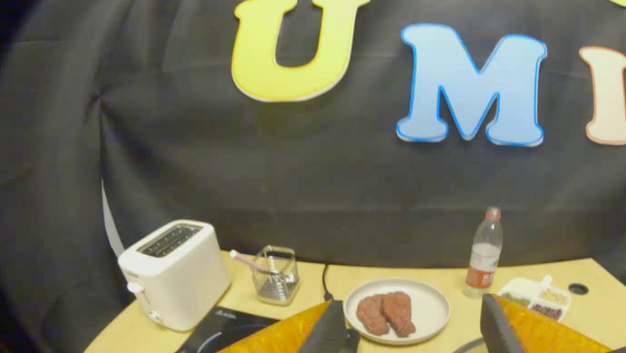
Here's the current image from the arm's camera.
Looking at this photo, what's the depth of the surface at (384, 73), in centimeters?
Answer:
The surface at (384, 73) sits about 61.1 centimeters away.
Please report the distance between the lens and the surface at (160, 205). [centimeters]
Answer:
Looks like 82.6 centimeters.
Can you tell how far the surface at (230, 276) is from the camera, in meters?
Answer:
0.699 meters, roughly.
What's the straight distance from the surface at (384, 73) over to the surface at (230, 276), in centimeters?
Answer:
Close to 67.9 centimeters.
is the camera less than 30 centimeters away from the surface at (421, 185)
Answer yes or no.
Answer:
no
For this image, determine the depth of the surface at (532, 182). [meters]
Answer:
0.559 meters or so.
